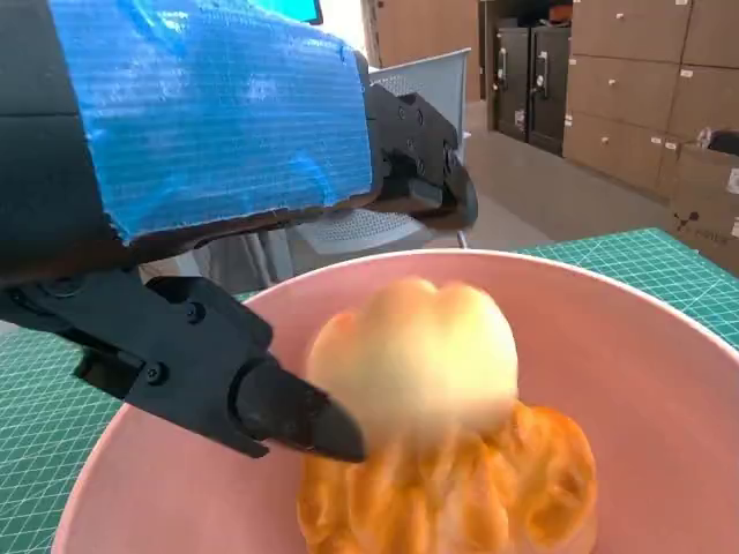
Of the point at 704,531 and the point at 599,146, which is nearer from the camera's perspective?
the point at 704,531

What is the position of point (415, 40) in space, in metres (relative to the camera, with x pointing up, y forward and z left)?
(1.795, 3.380, -0.354)

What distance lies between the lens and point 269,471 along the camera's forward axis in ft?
0.615

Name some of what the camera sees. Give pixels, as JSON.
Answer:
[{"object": "bread", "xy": [431, 381]}]

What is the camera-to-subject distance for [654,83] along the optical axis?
6.012 ft

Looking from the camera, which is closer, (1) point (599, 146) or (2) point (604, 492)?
(2) point (604, 492)

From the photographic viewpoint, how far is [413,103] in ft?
0.439

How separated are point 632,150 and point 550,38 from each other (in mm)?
884

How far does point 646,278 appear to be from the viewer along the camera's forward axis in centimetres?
33.9

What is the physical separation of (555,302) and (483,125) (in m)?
3.495

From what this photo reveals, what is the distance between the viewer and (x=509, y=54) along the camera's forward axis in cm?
286.8

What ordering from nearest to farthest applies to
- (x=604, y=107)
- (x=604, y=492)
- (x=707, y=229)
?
1. (x=604, y=492)
2. (x=707, y=229)
3. (x=604, y=107)

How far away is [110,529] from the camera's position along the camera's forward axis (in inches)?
4.92

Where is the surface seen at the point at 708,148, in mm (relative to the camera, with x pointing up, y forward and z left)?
(425, 1447, -1099)

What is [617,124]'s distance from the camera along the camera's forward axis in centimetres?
207.1

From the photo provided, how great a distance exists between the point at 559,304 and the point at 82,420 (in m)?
0.292

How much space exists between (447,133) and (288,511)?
0.158 meters

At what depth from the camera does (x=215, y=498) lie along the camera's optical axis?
16.6 centimetres
